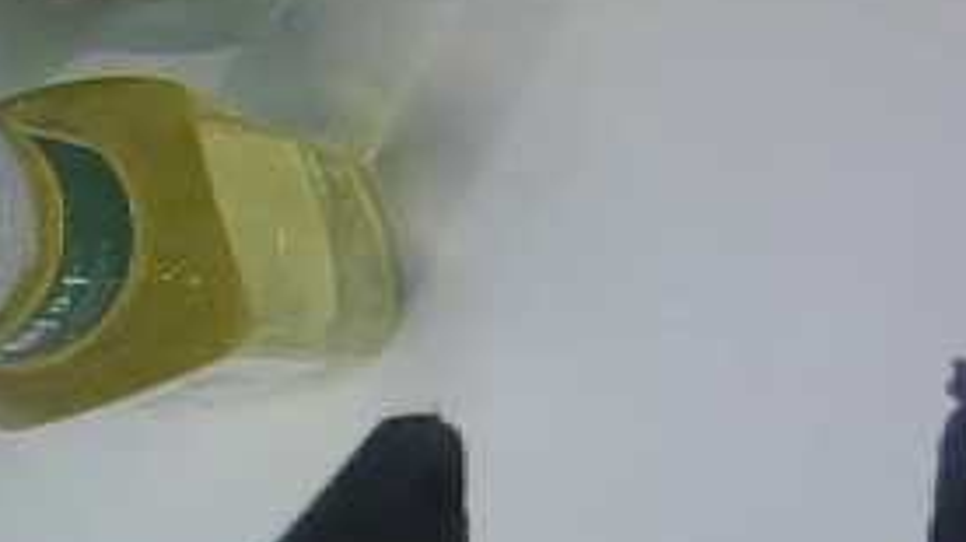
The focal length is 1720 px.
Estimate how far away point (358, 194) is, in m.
0.436
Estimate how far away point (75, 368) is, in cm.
30.8
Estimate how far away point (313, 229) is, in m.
0.380
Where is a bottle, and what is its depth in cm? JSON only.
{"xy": [75, 246], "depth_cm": 28.2}
